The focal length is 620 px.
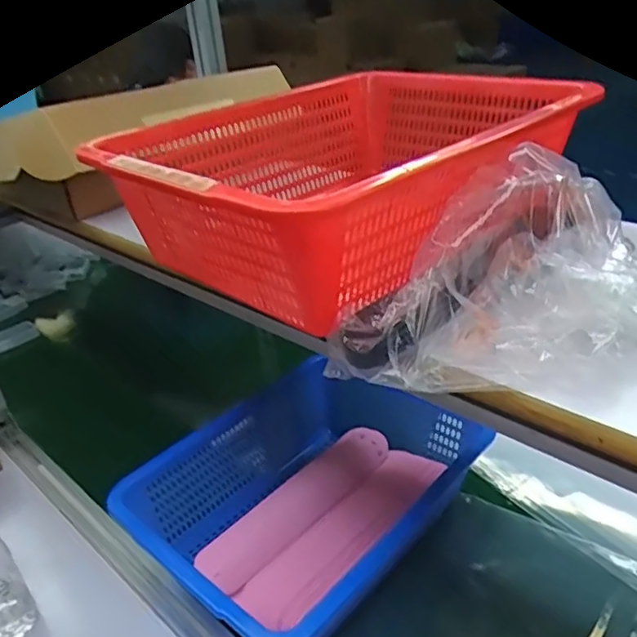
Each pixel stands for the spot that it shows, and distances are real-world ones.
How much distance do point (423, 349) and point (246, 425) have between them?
490mm

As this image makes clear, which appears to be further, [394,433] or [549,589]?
[394,433]

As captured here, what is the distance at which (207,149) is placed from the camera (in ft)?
1.996

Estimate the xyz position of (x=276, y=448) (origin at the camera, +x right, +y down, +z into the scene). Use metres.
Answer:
(-0.059, 0.183, 0.867)

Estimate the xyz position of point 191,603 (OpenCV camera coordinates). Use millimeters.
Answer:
(-152, 341, 737)

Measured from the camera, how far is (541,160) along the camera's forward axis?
0.434m

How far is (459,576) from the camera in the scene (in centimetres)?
70.5

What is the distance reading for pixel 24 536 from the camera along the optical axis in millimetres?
934

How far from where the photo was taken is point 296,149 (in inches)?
27.26

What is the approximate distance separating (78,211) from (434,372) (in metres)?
0.565

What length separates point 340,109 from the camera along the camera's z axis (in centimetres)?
71.8

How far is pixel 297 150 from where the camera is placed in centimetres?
69.4

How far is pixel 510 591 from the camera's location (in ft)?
2.241

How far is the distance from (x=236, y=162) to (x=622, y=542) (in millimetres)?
609

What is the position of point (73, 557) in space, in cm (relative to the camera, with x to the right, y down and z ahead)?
(-40.4, 39.4, 101.7)

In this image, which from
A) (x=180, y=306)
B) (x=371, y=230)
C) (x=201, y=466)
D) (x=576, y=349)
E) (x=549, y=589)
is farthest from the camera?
(x=180, y=306)

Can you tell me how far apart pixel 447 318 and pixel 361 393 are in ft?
1.906

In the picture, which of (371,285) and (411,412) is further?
(411,412)

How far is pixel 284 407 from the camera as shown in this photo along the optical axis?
0.866m

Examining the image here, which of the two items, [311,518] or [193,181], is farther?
[311,518]

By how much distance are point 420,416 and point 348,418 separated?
0.475ft

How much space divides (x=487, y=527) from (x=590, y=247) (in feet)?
1.468

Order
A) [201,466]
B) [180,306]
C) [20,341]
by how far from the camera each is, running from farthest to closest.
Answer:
[180,306], [20,341], [201,466]
